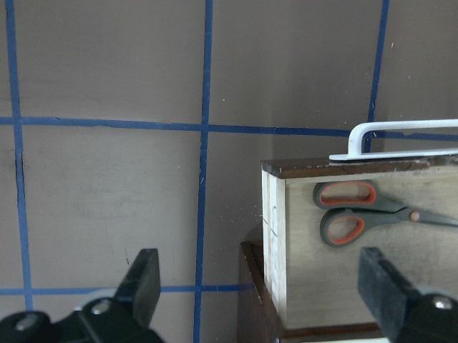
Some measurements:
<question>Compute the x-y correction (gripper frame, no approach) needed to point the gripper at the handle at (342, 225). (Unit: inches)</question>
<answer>right: 4.1 in, down: 2.6 in</answer>
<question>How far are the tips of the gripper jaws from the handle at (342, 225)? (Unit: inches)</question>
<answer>around 9.5 in</answer>
